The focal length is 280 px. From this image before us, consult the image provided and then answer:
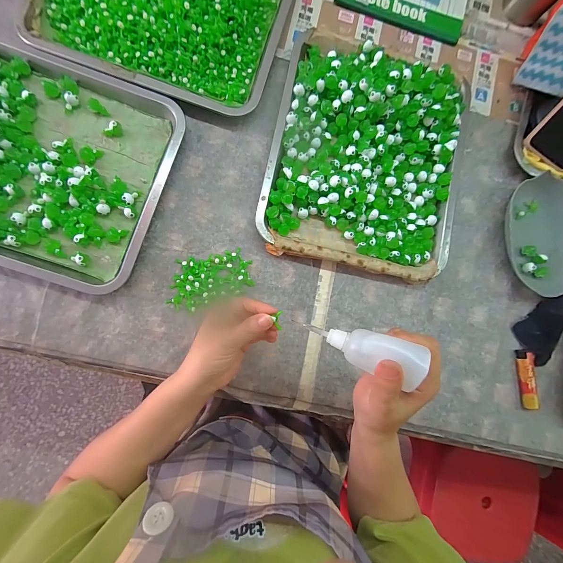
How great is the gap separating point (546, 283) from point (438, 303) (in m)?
0.152

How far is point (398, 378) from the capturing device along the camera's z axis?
216mm

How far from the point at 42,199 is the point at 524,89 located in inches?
26.77

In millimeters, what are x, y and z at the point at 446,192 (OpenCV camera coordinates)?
(220, -118, 391)

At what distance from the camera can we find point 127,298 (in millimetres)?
337

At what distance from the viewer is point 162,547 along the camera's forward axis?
19.9 centimetres

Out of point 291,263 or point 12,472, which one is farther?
point 12,472

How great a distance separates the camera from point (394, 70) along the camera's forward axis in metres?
0.372

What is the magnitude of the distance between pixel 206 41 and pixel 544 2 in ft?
1.606

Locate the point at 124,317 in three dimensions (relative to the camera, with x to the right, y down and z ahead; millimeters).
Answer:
(-196, 45, 335)

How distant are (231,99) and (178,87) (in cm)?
6.7

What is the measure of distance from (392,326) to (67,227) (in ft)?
1.419

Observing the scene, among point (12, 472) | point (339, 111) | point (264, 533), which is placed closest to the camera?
point (264, 533)

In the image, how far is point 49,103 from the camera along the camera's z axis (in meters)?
0.344

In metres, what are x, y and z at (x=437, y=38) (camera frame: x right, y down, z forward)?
(0.231, -0.362, 0.441)

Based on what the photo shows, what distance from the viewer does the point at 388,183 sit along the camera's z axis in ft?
1.262

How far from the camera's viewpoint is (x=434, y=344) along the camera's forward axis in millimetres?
231

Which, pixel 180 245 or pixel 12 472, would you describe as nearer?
pixel 180 245

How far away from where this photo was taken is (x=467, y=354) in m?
0.398

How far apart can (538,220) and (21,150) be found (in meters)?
0.693

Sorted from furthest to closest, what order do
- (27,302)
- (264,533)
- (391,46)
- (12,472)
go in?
(12,472) → (391,46) → (27,302) → (264,533)

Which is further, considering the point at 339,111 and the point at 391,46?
the point at 391,46

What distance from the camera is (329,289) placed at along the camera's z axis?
38.1 centimetres
